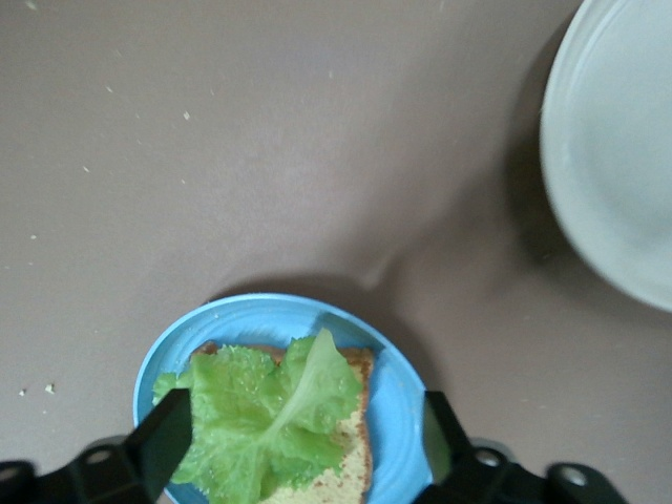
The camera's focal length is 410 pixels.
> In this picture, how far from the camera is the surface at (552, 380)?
Approximately 247 mm.
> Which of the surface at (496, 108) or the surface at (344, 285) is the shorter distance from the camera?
The surface at (496, 108).
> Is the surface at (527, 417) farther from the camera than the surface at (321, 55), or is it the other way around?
The surface at (527, 417).
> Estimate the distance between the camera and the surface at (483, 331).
Approximately 244 mm.
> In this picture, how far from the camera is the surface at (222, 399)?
Approximately 237 mm.
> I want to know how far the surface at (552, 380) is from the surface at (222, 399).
Approximately 199 mm.
